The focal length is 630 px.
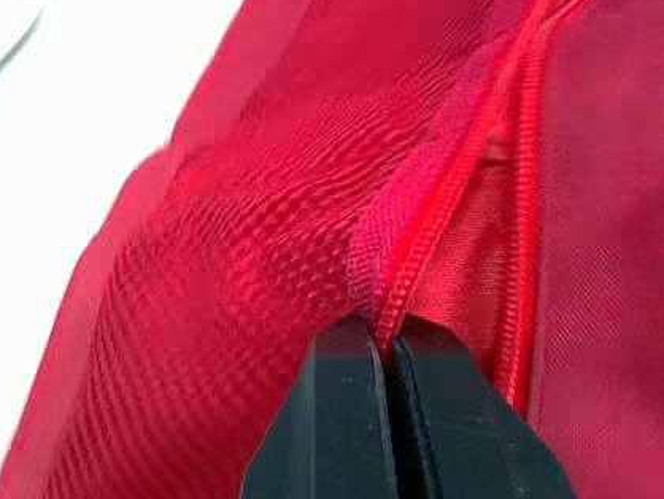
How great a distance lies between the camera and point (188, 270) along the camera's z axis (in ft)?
0.417

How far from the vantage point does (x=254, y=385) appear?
0.108 meters

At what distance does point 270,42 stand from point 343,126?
97 millimetres

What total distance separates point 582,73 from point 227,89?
11.2 cm

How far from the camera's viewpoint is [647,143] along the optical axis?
6.47 inches

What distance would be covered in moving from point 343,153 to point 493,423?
0.250 feet

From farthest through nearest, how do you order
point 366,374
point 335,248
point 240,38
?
point 240,38 > point 335,248 > point 366,374

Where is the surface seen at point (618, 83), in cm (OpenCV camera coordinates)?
(7.8, -4.5, 17.3)

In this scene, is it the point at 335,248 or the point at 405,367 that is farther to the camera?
the point at 335,248

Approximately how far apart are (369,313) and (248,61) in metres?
0.157

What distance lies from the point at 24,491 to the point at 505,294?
10.8 centimetres

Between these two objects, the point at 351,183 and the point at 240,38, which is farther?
the point at 240,38

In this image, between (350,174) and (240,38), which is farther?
(240,38)

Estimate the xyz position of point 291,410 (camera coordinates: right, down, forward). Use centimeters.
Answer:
(-0.5, 1.8, 6.9)

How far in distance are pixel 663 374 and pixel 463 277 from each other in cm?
5.1

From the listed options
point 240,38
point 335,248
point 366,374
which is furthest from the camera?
point 240,38

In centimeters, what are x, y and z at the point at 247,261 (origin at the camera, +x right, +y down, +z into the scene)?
(-1.6, 0.2, 12.1)

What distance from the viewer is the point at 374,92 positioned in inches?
5.87

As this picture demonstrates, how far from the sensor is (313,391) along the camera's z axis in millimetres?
69

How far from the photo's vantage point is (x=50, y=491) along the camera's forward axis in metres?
0.119

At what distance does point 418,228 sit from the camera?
0.101 m

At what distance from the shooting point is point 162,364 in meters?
0.119

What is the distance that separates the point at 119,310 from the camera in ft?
0.433
